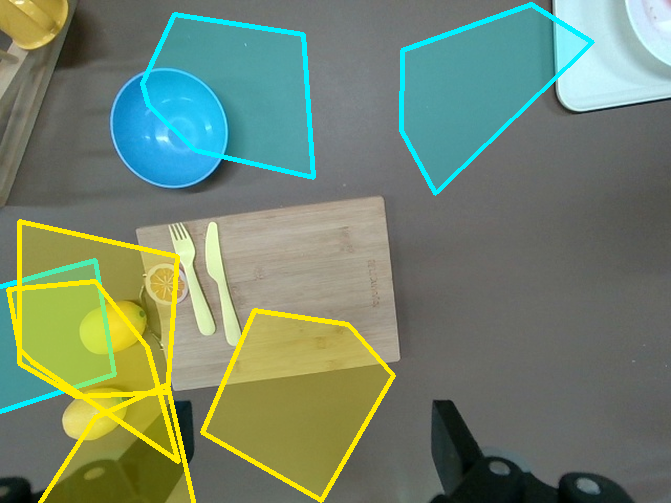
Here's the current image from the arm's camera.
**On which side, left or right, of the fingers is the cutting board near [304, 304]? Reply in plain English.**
The lateral correction needed for the cutting board near [304, 304] is to the left.

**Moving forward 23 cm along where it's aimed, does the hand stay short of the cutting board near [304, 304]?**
Yes.

